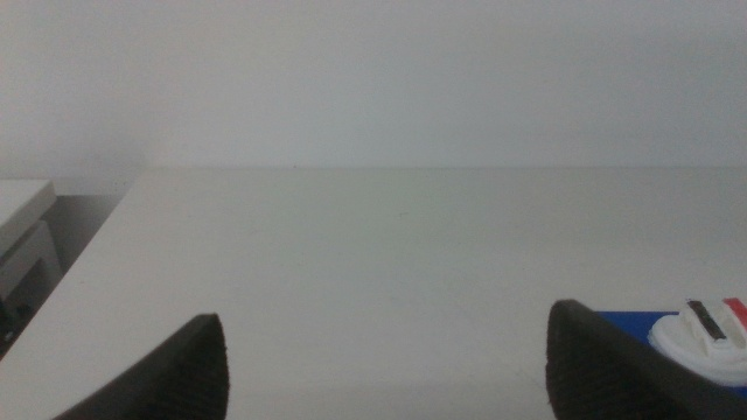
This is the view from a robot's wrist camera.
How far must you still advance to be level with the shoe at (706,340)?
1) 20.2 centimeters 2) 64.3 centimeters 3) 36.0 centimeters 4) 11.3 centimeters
1
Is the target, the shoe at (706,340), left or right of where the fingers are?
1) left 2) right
2
